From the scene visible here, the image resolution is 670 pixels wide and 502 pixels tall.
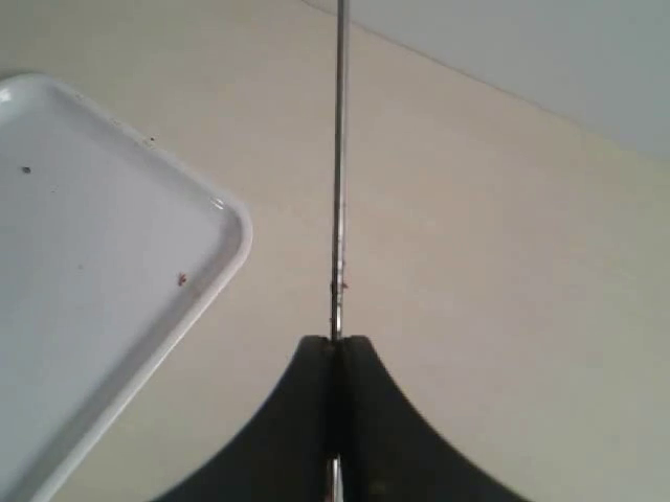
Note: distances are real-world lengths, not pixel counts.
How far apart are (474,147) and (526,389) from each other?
15.4cm

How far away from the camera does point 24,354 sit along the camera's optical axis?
26.4 cm

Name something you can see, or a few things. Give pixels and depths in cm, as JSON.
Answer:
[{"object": "thin grey metal skewer", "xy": [338, 188], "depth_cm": 32.0}]

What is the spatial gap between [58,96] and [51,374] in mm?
172

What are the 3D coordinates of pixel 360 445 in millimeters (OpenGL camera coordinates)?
(4, -30, -74)

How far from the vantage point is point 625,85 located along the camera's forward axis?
307mm

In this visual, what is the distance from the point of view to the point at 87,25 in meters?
0.356

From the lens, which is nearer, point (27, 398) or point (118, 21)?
point (27, 398)

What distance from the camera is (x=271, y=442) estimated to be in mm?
74

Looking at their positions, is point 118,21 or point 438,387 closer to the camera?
point 438,387

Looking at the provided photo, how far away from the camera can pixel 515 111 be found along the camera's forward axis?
35.7 centimetres

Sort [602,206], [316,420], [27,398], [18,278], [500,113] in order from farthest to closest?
1. [500,113]
2. [602,206]
3. [18,278]
4. [27,398]
5. [316,420]

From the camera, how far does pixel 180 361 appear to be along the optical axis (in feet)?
0.885

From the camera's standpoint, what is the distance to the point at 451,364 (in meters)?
0.281

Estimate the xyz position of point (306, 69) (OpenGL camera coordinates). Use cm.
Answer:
(-1.9, 11.2, -35.7)

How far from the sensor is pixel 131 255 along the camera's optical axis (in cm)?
29.0

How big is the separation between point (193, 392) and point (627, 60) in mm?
297

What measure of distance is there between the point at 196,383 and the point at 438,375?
0.127 m
